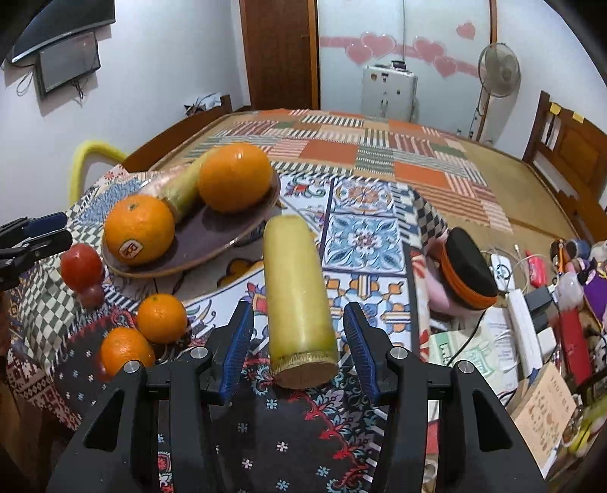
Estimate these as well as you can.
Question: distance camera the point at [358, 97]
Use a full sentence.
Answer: The point at [358, 97] appears at a camera distance of 162.4 centimetres.

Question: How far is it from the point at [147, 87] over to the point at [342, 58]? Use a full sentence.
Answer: The direct distance between the point at [147, 87] and the point at [342, 58] works out to 151.0 centimetres.

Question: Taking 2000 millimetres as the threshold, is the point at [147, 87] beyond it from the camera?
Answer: nope

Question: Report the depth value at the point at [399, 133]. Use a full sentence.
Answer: From where the picture was taken, the point at [399, 133] is about 87.5 centimetres away.

